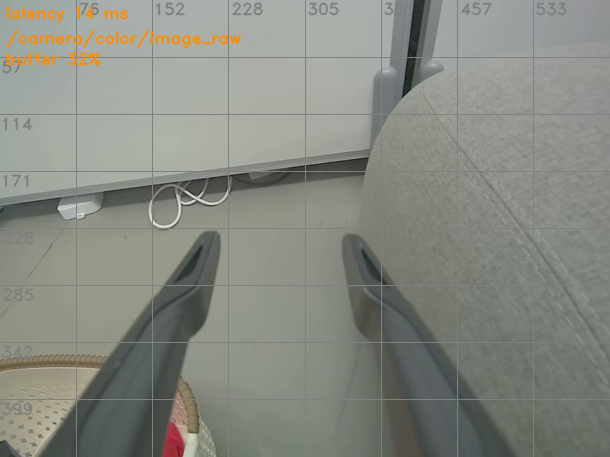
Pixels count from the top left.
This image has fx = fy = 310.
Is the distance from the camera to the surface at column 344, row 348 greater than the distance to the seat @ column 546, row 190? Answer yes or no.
yes
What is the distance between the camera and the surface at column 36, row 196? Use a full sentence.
The picture puts the surface at column 36, row 196 at a depth of 66.6 centimetres.
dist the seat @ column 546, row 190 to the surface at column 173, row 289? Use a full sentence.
In the real scene, the seat @ column 546, row 190 and the surface at column 173, row 289 are separated by 16.9 centimetres, point to point.
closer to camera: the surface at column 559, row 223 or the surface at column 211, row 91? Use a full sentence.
Looking at the surface at column 559, row 223 and the surface at column 211, row 91, the camera sits closer to the surface at column 559, row 223.
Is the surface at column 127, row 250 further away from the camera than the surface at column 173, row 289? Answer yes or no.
yes
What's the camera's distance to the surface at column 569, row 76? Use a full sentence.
The depth of the surface at column 569, row 76 is 20.8 centimetres.
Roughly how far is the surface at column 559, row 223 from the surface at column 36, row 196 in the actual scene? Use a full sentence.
Measured in 3D, the distance from the surface at column 559, row 223 to the surface at column 36, row 196 is 90.5 centimetres.
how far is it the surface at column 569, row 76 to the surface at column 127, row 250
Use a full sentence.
In the real scene, the surface at column 569, row 76 and the surface at column 127, row 250 are separated by 70.0 centimetres, point to point.
